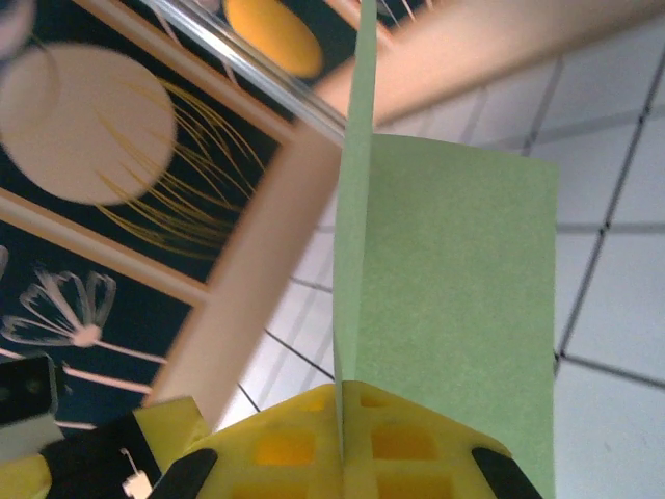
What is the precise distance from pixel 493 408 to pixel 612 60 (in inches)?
14.36

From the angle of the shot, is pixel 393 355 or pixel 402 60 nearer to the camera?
pixel 393 355

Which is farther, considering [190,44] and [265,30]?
[190,44]

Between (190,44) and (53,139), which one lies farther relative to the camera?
(190,44)

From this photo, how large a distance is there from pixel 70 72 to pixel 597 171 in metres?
0.741

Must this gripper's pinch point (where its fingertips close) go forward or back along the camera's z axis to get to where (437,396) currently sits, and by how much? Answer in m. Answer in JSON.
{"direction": "forward", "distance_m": 0.062}

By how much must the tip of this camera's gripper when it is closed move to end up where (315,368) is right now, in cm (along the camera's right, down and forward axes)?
(-2.4, 11.3, 43.6)

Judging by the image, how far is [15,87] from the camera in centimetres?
61.6

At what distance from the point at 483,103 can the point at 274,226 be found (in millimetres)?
438

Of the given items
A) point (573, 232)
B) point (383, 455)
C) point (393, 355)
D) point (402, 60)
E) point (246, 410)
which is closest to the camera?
point (383, 455)

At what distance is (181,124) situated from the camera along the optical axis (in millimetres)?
719

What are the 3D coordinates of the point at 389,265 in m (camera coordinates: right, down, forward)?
(0.021, 0.004, 0.154)

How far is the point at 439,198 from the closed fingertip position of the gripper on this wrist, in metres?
0.096

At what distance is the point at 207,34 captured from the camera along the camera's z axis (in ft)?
2.315

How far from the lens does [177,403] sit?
0.281 metres

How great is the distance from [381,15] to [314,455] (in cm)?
58.3

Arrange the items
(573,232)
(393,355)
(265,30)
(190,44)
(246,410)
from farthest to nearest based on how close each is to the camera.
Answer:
(190,44) → (265,30) → (246,410) → (573,232) → (393,355)

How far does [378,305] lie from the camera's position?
0.152m

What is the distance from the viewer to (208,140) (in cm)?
73.9

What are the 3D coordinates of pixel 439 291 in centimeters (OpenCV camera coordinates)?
(4.1, 1.4, 15.8)

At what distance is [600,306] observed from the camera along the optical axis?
10.82 inches

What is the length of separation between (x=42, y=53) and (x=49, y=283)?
356mm

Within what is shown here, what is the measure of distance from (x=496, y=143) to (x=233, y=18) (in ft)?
1.660

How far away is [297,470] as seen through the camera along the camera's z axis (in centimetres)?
5.9

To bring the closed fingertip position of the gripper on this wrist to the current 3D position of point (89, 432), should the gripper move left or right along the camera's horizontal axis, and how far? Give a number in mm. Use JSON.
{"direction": "left", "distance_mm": 170}

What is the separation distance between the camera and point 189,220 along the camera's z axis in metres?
0.730

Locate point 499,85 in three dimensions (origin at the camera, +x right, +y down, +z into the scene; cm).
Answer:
(20.1, -20.2, 49.1)
